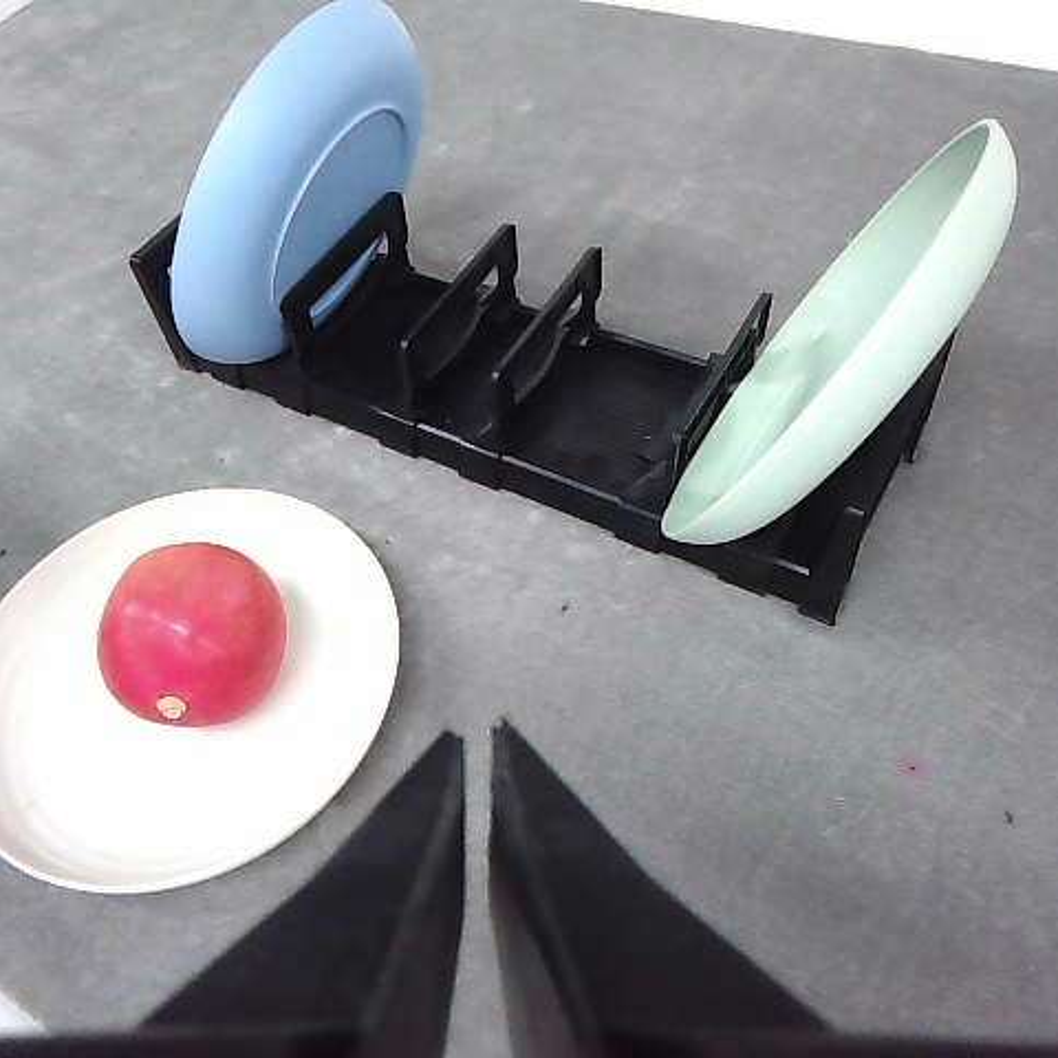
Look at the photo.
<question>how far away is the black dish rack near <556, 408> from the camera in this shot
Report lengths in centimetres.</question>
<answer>Close to 54.1 cm.</answer>
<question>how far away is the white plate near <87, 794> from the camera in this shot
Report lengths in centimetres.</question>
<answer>Close to 43.2 cm.</answer>
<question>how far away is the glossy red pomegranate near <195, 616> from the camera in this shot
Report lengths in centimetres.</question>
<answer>Close to 41.2 cm.</answer>
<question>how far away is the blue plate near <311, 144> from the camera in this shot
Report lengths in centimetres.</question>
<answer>Close to 45.5 cm.</answer>
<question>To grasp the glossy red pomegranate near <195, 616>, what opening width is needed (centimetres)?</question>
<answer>The glossy red pomegranate near <195, 616>: about 7.6 cm.</answer>
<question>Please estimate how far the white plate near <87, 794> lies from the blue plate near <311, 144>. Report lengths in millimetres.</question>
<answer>I'd say 305 mm.</answer>
